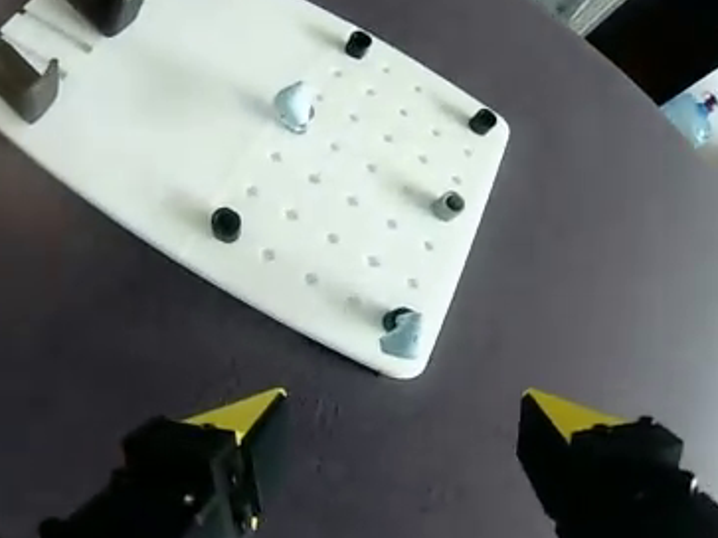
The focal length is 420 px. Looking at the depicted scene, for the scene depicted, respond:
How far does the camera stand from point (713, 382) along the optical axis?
24.9 cm

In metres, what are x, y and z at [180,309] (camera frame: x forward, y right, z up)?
(0.160, -0.073, -0.017)

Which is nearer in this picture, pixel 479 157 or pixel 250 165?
pixel 250 165

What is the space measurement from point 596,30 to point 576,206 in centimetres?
158.0

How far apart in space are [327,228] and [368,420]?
0.084 metres

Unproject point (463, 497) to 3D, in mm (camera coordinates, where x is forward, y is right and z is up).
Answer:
(173, 46, -109)

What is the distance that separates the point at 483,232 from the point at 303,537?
17.2 centimetres

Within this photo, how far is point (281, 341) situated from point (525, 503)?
0.485ft

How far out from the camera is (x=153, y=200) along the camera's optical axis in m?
0.159

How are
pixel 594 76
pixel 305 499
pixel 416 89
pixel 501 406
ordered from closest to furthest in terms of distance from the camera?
pixel 305 499, pixel 501 406, pixel 416 89, pixel 594 76

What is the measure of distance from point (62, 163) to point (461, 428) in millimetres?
220

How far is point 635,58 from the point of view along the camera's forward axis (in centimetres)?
112.5

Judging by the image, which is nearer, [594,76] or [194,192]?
[194,192]

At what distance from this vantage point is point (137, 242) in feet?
0.526

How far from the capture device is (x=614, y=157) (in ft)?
0.875

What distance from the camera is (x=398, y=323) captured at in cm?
16.4

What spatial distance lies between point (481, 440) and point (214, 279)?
0.140 metres

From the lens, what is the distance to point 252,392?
16.1 centimetres

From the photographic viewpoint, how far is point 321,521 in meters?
0.154

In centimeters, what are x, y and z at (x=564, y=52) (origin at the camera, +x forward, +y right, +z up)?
(28.4, 16.7, 18.2)

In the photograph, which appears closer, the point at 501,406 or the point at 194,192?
the point at 194,192

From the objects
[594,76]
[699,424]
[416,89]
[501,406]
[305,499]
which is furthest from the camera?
[594,76]

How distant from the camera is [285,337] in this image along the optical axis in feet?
0.559
